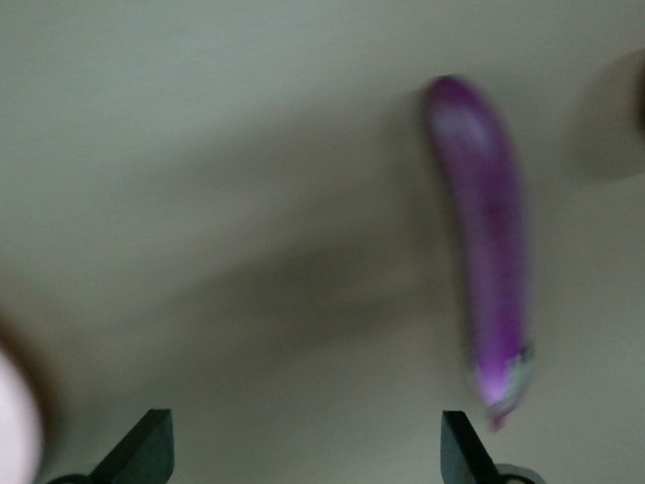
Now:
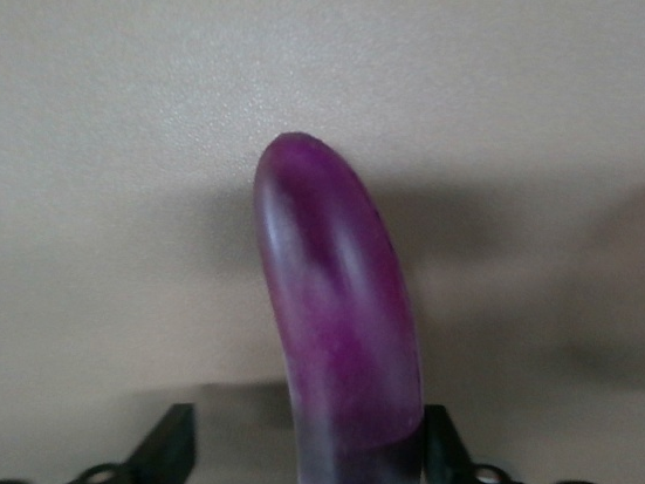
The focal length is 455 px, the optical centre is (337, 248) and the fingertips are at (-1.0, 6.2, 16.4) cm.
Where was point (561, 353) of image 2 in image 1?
[571, 155]
